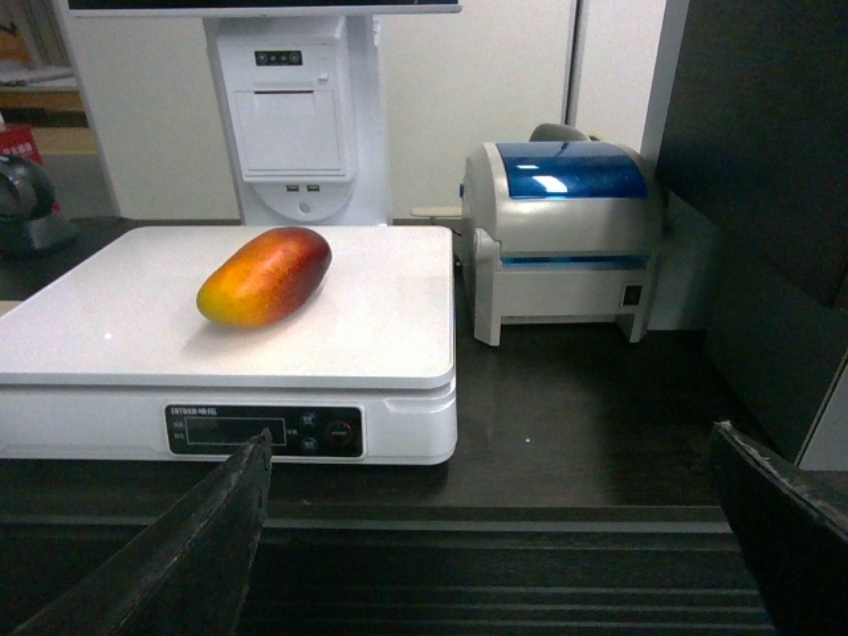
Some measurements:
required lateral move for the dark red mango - Left
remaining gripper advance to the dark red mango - 26.3 cm
